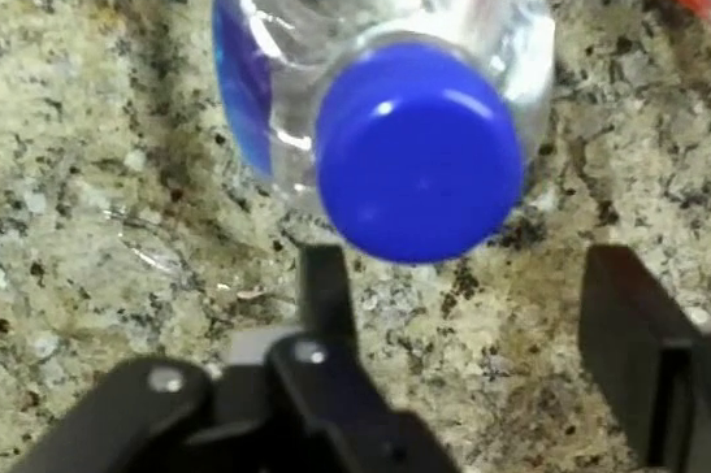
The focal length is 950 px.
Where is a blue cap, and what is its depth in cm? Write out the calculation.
Location: (413, 137)
Opposite edges: (386, 44), (442, 259)
Apparent size = sqrt((442 - 386)^2 + (259 - 44)^2) = 222 px
Actual size ≈ 3.3 cm
Depth = focal length * actual size / apparent size = 950 * 3.3 / 222 = 14.1 cm
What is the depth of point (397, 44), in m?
0.146
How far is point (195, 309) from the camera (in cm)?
34.9
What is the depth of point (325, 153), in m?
0.135
